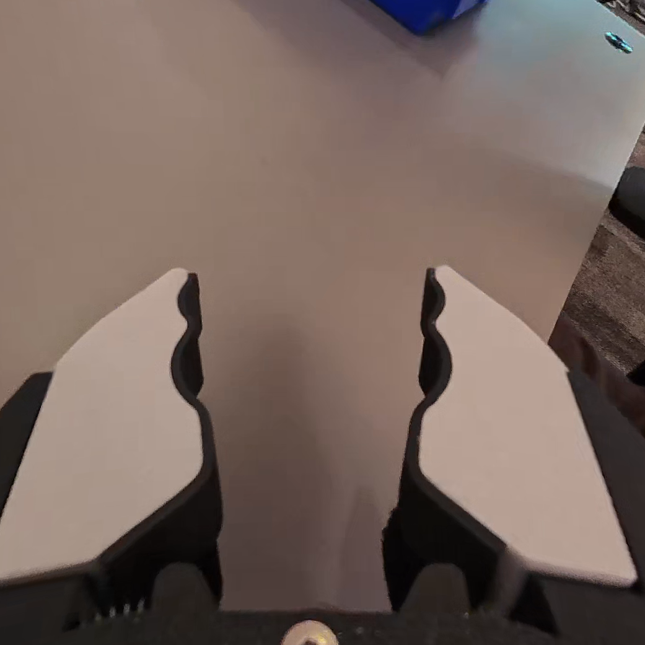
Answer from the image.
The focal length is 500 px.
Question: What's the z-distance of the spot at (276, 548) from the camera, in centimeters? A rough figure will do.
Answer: It's about 17 cm away.

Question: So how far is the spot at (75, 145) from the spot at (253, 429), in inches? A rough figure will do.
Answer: It comes to 6 in.

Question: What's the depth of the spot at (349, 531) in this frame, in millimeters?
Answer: The spot at (349, 531) sits about 185 mm away.

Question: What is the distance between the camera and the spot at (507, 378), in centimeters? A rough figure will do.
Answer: 9 cm, roughly.

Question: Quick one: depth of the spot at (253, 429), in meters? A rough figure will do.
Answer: That's 0.19 m.

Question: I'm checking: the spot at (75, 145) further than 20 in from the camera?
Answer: Nope

